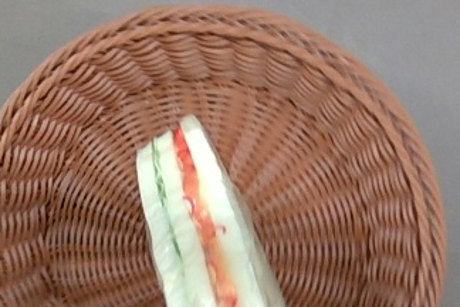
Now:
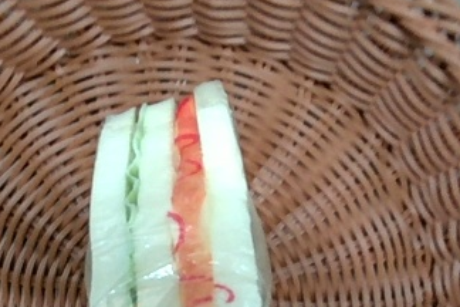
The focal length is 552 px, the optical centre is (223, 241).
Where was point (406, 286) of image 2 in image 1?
[343, 200]
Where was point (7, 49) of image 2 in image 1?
[71, 116]
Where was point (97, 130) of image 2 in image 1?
[133, 150]
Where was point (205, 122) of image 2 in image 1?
[191, 140]
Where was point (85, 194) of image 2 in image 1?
[135, 189]
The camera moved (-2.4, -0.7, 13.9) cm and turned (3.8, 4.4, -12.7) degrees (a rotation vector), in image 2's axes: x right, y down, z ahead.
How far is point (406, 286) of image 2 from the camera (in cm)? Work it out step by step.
Same point in image 1: (343, 200)
Lens distortion: small
Corrected for the turn = (343, 200) rotated by (-3.8, -4.4, 12.7) degrees = (301, 259)
Disparity in x = 301 − 406 = -105 px
Pixels from centre = 301 − 223 = 78 px
Depth = (focal length × move right − pixels from centre × move ahead) / disparity = (552 × (-2.4) − 78 × 13.9) / (-105) = (-1324.8 − 1084.2) / (-105) = -2409 / (-105) = 22.9 cm
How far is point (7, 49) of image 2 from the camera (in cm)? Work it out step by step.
Same point in image 1: (71, 116)
Lens distortion: small
Corrected for the turn = (71, 116) rotated by (-3.8, -4.4, 12.7) degrees = (55, 116)
Disparity in y = 116 − 49 = 67 px
Pixels from centre = 116 − 241 = -125 px
Depth = (focal length × move down − pixels from centre × move ahead) / disparity = (552 × (-0.7) − (-125) × 13.9) / 67 = (-386.4 − (-1737.5)) / 67 = 1351.1 / 67 = 20.2 cm
